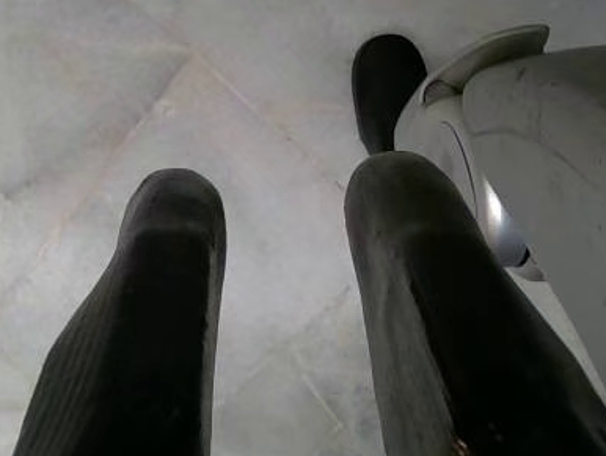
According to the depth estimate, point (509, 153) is 0.21 m from the camera.
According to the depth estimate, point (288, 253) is 0.64 m from the camera.
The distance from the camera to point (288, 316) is 0.65 m.
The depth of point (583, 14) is 0.57 m.
